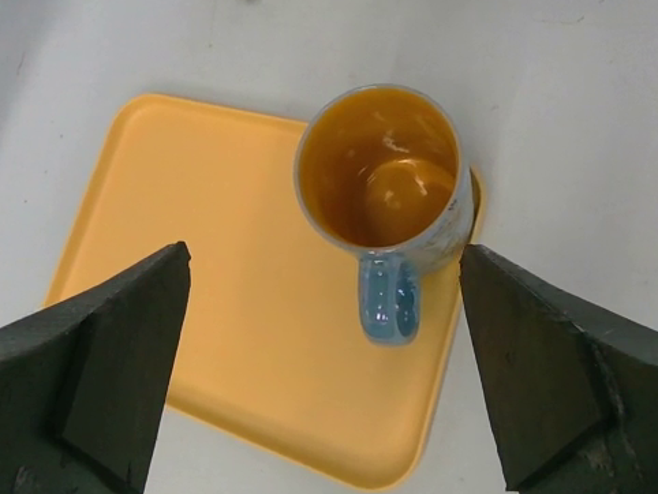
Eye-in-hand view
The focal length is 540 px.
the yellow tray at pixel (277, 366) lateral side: left
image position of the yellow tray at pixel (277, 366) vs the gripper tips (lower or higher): lower
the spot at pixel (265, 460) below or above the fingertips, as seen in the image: below
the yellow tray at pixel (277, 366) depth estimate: 0.367 metres
